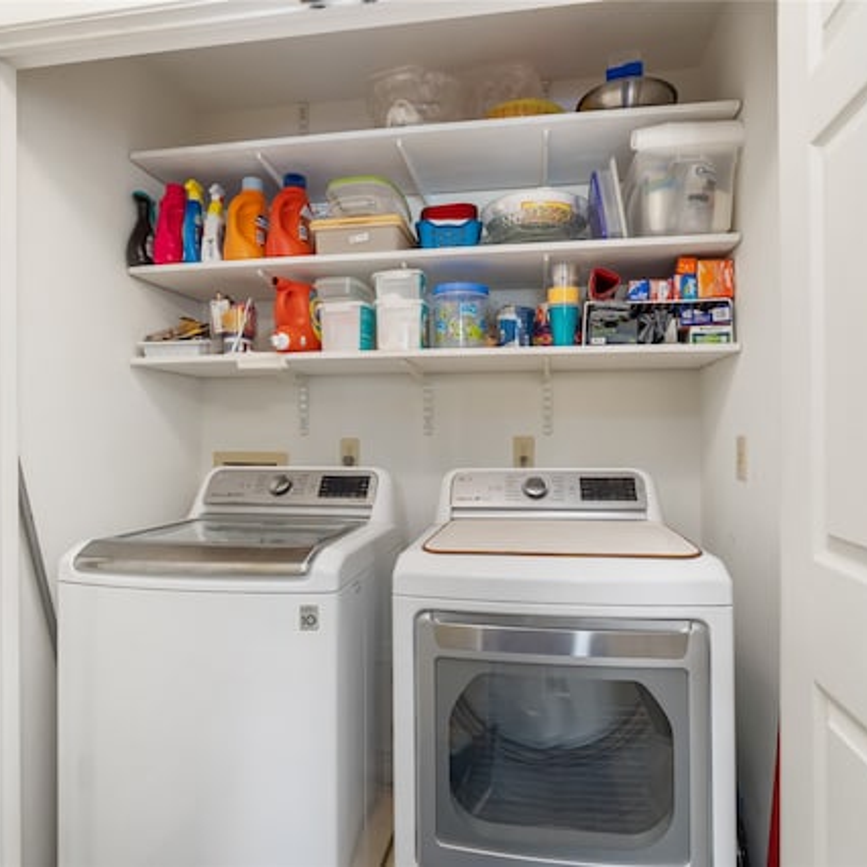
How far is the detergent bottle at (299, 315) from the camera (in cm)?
187.1
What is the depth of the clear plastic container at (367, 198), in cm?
181.6
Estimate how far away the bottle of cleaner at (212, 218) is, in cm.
189.6
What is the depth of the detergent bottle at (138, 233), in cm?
192.3
